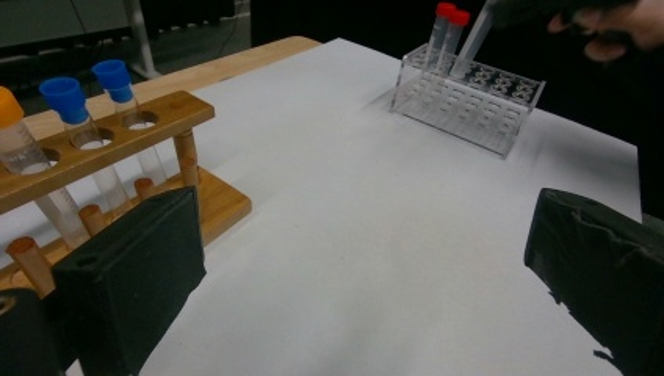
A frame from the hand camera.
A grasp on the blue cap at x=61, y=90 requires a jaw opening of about 16 mm.
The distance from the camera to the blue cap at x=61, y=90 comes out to 171 mm.
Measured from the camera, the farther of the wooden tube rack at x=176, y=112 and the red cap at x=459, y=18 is the red cap.
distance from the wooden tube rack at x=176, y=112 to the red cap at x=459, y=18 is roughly 320 mm
